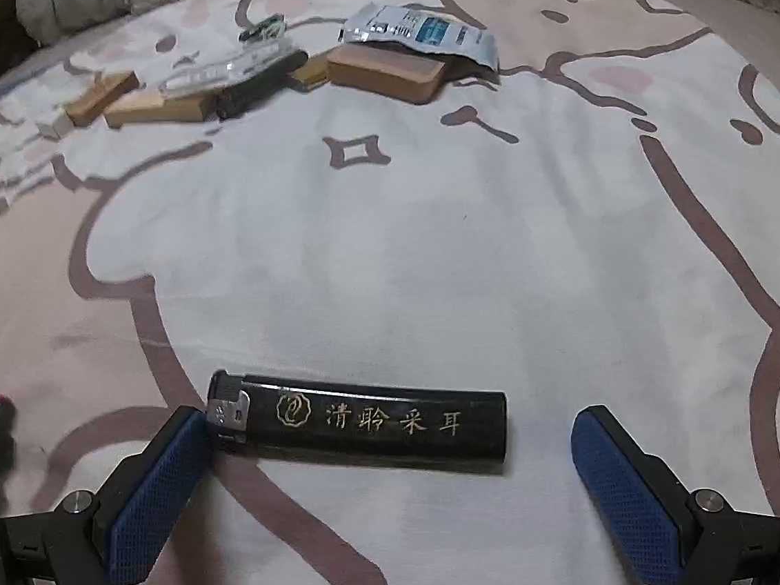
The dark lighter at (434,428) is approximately 1.7 cm in width.
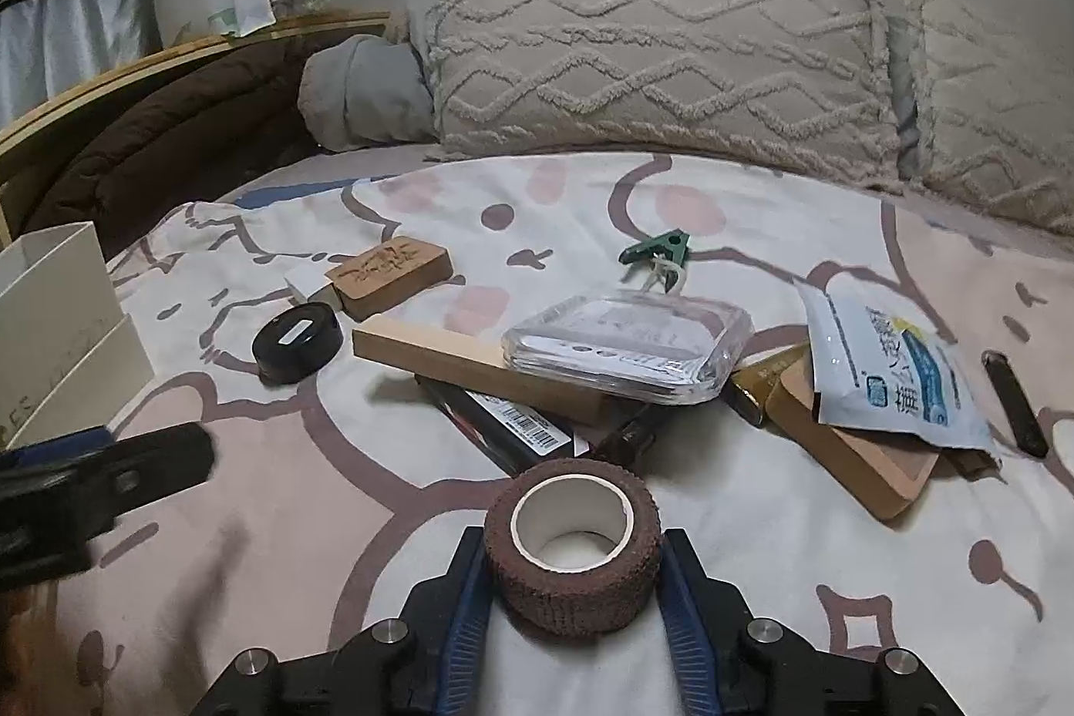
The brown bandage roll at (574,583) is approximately 3.8 cm in width.
